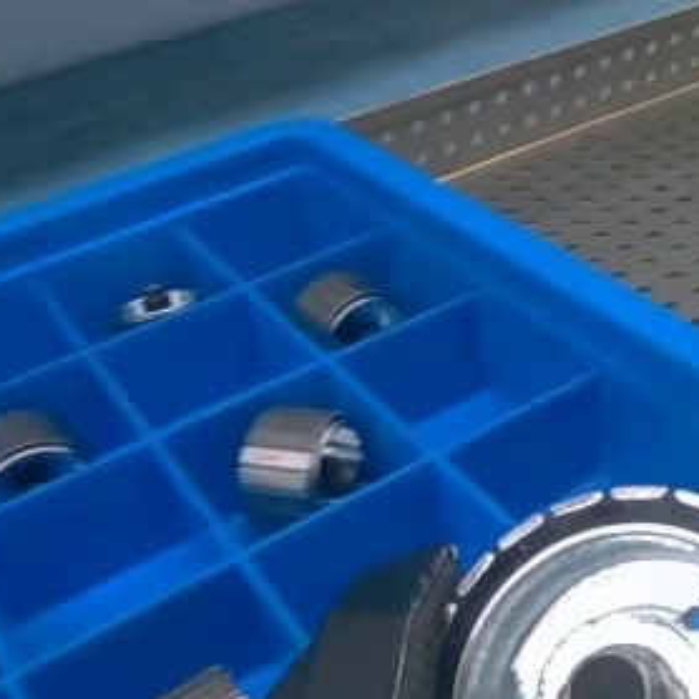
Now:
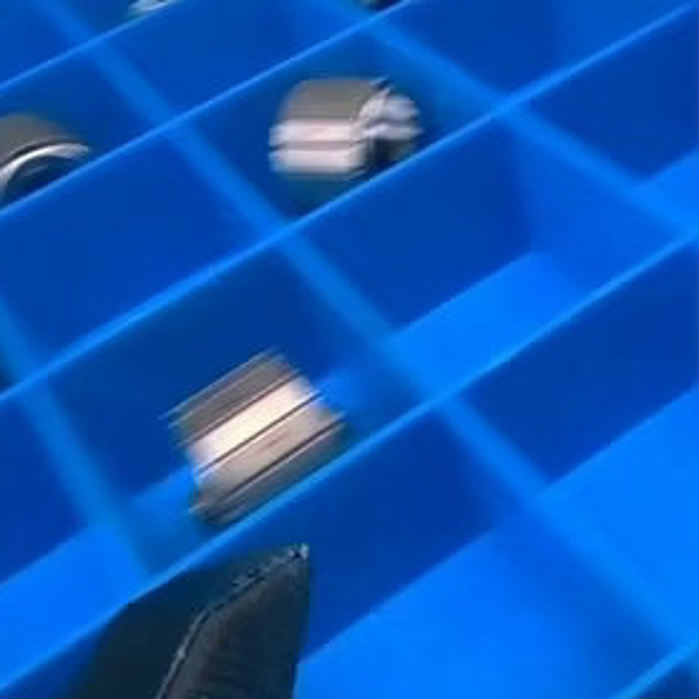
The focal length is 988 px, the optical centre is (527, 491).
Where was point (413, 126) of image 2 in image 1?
[358, 453]
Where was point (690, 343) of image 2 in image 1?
hidden
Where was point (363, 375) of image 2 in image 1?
hidden
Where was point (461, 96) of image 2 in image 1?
[400, 437]
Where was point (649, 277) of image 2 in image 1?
hidden
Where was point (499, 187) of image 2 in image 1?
[426, 517]
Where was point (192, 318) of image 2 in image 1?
[158, 624]
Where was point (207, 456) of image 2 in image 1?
out of view
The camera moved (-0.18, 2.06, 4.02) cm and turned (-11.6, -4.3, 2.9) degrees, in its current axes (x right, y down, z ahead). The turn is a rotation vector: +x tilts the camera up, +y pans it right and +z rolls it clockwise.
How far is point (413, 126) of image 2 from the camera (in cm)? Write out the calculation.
Same point in image 1: (358, 453)
Lens distortion: small
With the camera's turn undone = (358, 453) rotated by (11.6, 4.3, -2.9) degrees = (423, 257)
Shift in y = 257 − 126 = 131 px
Pixels from centre = 257 − 491 = -234 px
Depth = (focal length × move down − pixels from centre × move ahead) ÷ shift = (988 × 2.06 − (-234) × 4.02) ÷ 131 = (2035.28 − (-940.68)) ÷ 131 = 2975.96 ÷ 131 = 22.7 cm
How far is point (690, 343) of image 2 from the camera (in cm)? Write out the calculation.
Same point in image 1: hidden, so can't triangulate
Depth ≈ 17.6 cm
